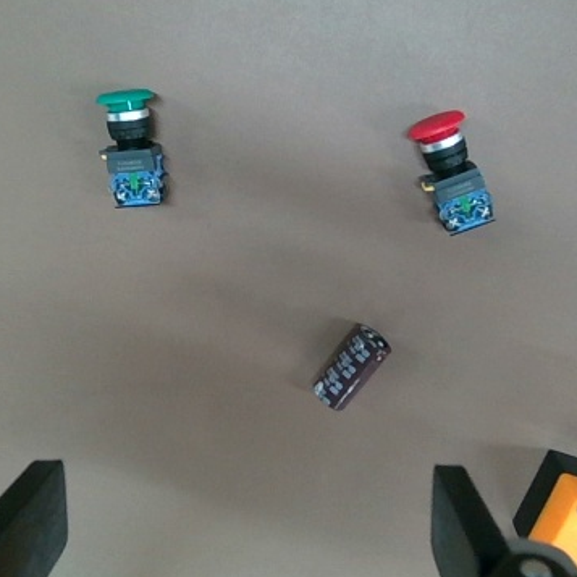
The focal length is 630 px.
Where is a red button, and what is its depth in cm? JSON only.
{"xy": [438, 128], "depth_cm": 40.2}
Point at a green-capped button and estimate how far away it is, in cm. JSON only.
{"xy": [122, 101], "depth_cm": 41.4}
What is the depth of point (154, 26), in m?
0.429
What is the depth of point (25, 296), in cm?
49.2
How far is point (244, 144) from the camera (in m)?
0.448
